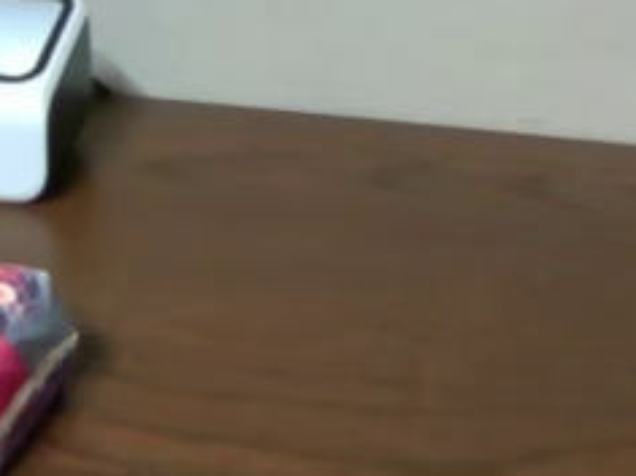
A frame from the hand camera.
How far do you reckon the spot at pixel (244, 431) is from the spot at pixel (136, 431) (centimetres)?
4.2
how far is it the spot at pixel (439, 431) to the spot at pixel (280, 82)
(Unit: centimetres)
32.3
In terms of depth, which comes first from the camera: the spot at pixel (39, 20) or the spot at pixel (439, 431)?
spot at pixel (439, 431)
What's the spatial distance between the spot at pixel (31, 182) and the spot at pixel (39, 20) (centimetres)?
10.2
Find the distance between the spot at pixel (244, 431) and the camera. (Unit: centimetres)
34.8
